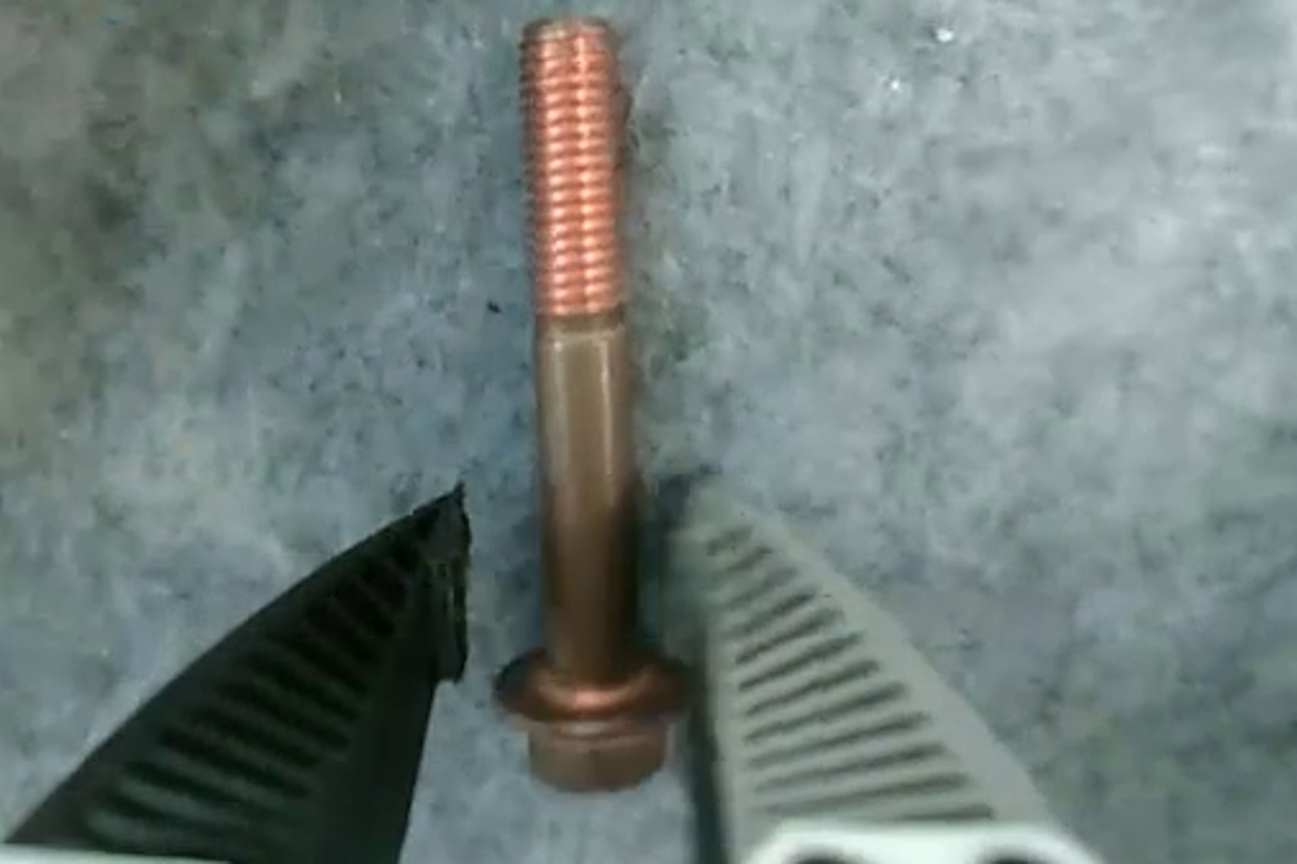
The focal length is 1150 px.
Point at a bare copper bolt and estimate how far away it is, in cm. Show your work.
Location: (583, 403)
Endpoints: (589, 21), (589, 788)
Size in the image = 788 - 21 = 767 px
Real size ≈ 7.5 cm
Distance from the camera = focal length * real size / size in the image = 1150 * 7.5 / 767 = 11.2 cm
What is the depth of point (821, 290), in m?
0.118
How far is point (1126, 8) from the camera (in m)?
0.109
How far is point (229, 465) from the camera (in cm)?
13.0
